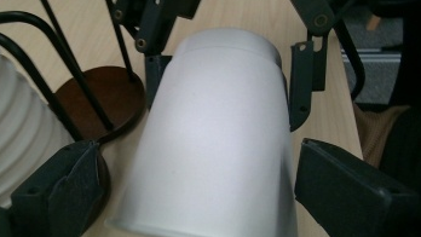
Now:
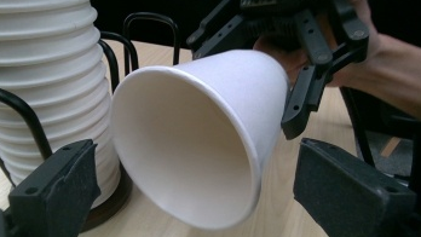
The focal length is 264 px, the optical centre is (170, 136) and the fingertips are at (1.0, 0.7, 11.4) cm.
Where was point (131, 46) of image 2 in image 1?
[48, 26]
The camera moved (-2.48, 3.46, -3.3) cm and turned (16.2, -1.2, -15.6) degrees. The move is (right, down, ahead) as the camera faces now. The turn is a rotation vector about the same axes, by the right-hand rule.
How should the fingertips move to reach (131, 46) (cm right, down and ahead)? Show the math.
Same point in image 1: (48, 26)
Lens distortion: small
With the camera's turn undone = (48, 26) rotated by (-16.2, 1.2, 15.6) degrees = (86, 81)
Shift in x = 86 − 131 = -45 px
Pixels from centre = 86 − 170 = -84 px
Depth = (focal length × move right − pixels from centre × move ahead) ÷ shift = (264 × (-2.48) − (-84) × (-3.3)) ÷ (-45) = (-654.72 − 277.2) ÷ (-45) = -931.92 ÷ (-45) = 20.7 cm
Right of the camera = (x − centre x) × depth ÷ focal length = (131 − 170) × 20.7 ÷ 264 = -3.1 cm
Down from the camera = (y − centre y) × depth ÷ focal length = (46 − 136) × 20.7 ÷ 264 = -7.1 cm
Offset = (right, down, depth) − fingertips = (-3.1, -7.1, 20.7) − (1.0, 0.7, 11.4) = (-4.1, -7.8, 9.3) cm
Would the fingertips close on that exact spot? no
